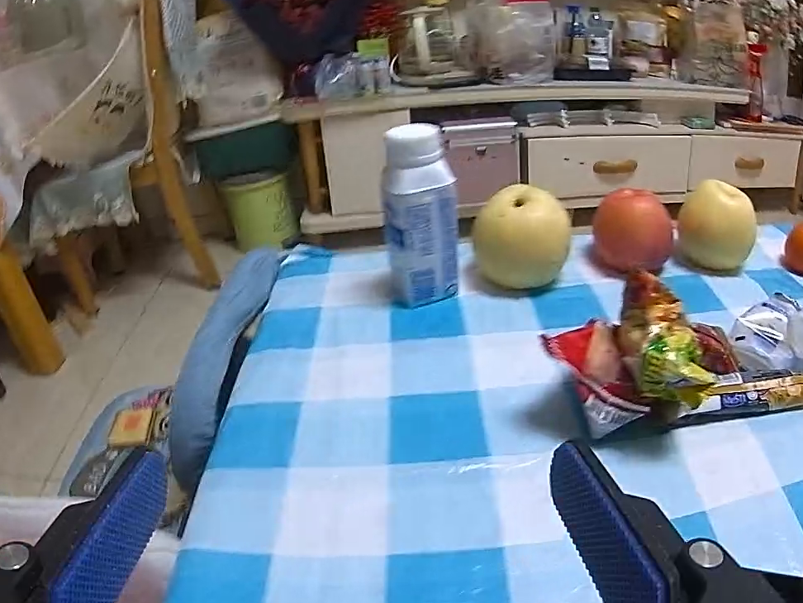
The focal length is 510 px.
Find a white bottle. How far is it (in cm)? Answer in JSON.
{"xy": [420, 221], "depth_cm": 35.7}
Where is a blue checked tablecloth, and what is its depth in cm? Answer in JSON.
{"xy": [366, 432], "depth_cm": 29.2}
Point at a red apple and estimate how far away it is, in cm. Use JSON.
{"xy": [632, 229], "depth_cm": 36.5}
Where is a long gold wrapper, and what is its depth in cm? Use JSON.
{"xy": [771, 394], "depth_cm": 23.2}
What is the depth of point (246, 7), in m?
1.167
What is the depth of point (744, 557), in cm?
16.9
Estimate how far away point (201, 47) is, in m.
1.320
